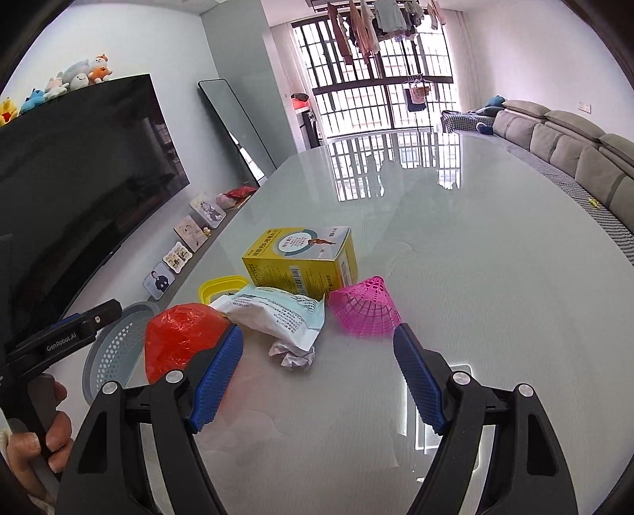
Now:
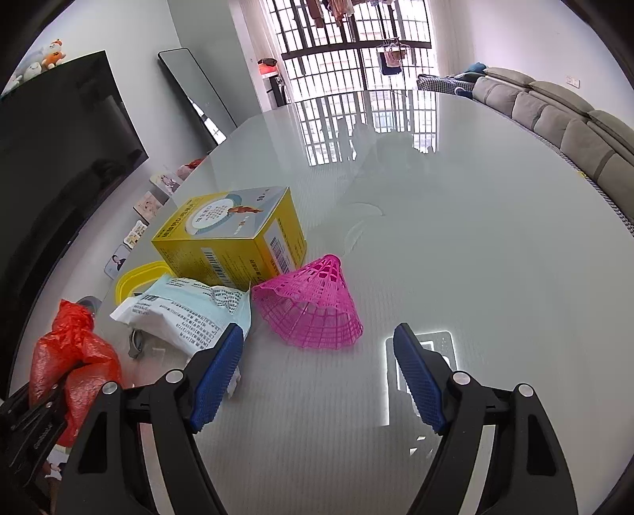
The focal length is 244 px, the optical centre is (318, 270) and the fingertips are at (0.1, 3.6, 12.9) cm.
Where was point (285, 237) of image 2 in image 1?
[348, 262]
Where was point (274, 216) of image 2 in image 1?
[343, 248]
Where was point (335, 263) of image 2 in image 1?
[381, 282]
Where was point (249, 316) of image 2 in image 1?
[323, 315]
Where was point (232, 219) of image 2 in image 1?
[313, 247]
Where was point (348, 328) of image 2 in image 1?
[390, 323]
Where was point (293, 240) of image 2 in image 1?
[351, 264]
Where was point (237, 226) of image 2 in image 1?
[319, 252]
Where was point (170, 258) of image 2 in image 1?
[256, 272]
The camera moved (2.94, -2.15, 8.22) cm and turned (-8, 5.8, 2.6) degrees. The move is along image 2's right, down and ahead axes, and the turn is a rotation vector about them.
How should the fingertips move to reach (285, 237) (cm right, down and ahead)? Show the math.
Same point in image 1: (348, 262)
Lens distortion: small
Without the rotation = (348, 262) rotated by (8, -5.8, -2.6) degrees = (322, 227)
Disparity in x = 322 - 285 = 37 px
Pixels from centre = 322 - 318 = 4 px
Depth = (focal length × move right - pixels from centre × move ahead) / disparity = (244 × 2.94 - 4 × 8.22) / 37 = (717.36 - 32.88) / 37 = 684.48 / 37 = 18.5 cm
Right of the camera = (x - centre x) × depth / focal length = (285 - 318) × 18.5 / 244 = -2.5 cm
Down from the camera = (y - centre y) × depth / focal length = (237 - 270) × 18.5 / 244 = -2.5 cm
Offset = (right, down, depth) - fingertips = (-2.5, -2.5, 18.5) - (0.1, 3.6, 12.9) = (-2.6, -6.1, 5.6) cm
Would the fingertips close on that exact spot? no
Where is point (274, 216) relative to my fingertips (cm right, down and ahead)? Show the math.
Same point in image 1: (343, 248)
Lens distortion: small
Without the rotation = (343, 248) rotated by (8, -5.8, -2.6) degrees = (317, 213)
Disparity in x = 317 - 274 = 43 px
Pixels from centre = 317 - 318 = -1 px
Depth = (focal length × move right - pixels from centre × move ahead) / disparity = (244 × 2.94 - (-1) × 8.22) / 43 = (717.36 - (-8.22)) / 43 = 725.58 / 43 = 16.9 cm
Right of the camera = (x - centre x) × depth / focal length = (274 - 318) × 16.9 / 244 = -3.0 cm
Down from the camera = (y - centre y) × depth / focal length = (216 - 270) × 16.9 / 244 = -3.7 cm
Offset = (right, down, depth) - fingertips = (-3.0, -3.7, 16.9) - (0.1, 3.6, 12.9) = (-3.1, -7.3, 4.0) cm
Would the fingertips close on that exact spot? no
